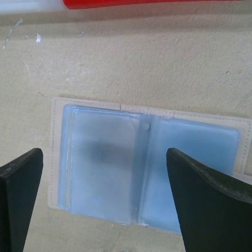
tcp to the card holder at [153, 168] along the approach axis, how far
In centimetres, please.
Close to 1.1 centimetres.
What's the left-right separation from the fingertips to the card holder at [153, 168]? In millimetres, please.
About 40 millimetres to the right, I think.
